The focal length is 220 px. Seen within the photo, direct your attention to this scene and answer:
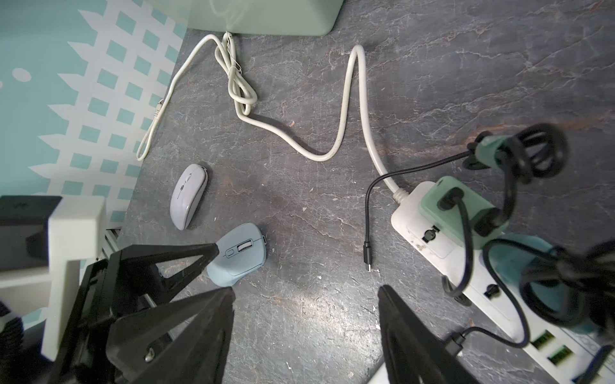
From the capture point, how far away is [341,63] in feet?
0.90

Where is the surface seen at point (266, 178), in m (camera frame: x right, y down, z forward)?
(-0.052, -0.010, 0.309)

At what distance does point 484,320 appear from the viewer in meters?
0.17

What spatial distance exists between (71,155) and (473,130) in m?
0.71

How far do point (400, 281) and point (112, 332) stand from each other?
22.7 cm

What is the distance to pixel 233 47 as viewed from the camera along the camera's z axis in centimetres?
37.0

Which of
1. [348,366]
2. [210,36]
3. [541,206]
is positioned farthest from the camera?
[210,36]

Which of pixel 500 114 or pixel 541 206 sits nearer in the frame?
pixel 541 206

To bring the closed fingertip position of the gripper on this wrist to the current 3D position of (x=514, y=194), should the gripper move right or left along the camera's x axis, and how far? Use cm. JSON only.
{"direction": "right", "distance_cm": 8.1}

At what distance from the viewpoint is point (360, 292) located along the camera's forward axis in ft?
0.73

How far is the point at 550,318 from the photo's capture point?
9.4 cm

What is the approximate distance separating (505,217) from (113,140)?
69.0 centimetres

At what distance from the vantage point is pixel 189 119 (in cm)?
43.5

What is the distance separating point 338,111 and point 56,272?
0.891 ft

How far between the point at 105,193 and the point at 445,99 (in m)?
0.71

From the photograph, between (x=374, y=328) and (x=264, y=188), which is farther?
(x=264, y=188)

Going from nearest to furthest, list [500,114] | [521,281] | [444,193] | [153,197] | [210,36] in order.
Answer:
[521,281] → [444,193] → [500,114] → [210,36] → [153,197]

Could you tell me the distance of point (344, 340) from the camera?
224mm

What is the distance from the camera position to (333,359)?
0.742ft

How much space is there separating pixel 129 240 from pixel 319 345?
480 millimetres

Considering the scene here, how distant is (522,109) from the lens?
181mm

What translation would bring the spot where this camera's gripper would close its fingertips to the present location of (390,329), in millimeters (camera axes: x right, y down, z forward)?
(34, 1, -12)

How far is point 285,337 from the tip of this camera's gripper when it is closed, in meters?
0.20

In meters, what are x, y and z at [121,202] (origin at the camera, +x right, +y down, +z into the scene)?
(-0.473, 0.041, 0.562)

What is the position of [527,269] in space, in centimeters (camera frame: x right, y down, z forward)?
(10.4, 3.6, 9.9)

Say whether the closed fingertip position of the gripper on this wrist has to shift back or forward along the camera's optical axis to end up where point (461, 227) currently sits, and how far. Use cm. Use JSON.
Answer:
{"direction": "forward", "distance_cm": 3.1}

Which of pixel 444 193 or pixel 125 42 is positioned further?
pixel 125 42
